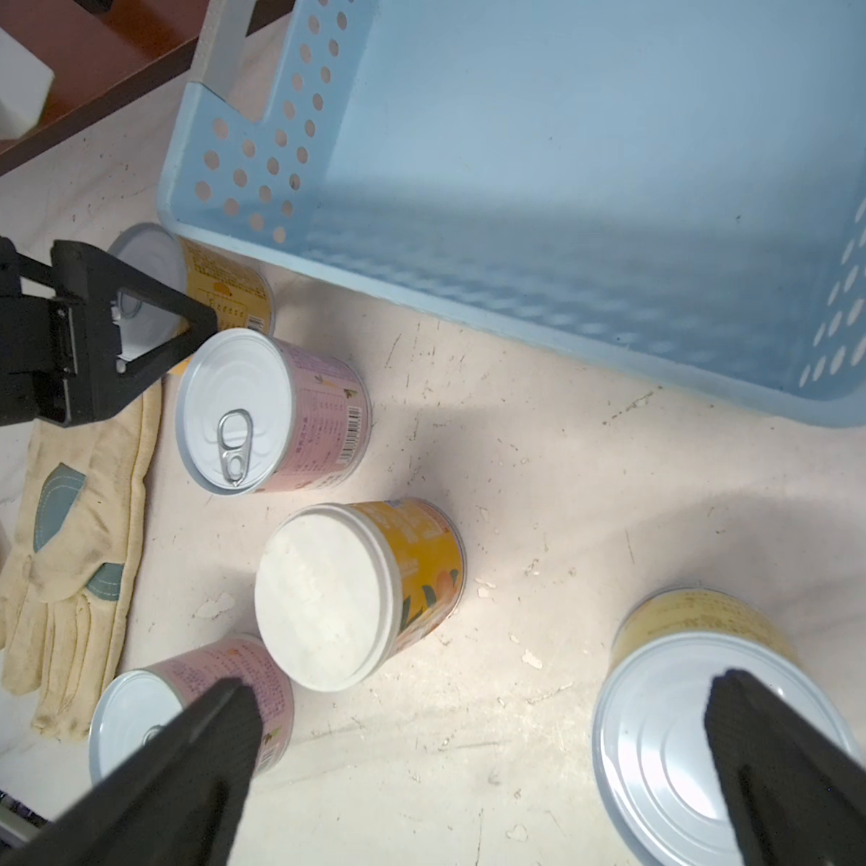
Operator: to get to the light blue basket at pixel (x=613, y=182), which way does the gripper go and how far on each axis
[1] 6.3 cm to the right; 8.0 cm up; 19.4 cm forward
[2] 6.3 cm to the left; 8.0 cm down; 19.4 cm forward
[3] 6.3 cm to the right; 8.0 cm down; 19.4 cm forward
[4] 6.3 cm to the left; 8.0 cm up; 19.4 cm forward
Robot: 1
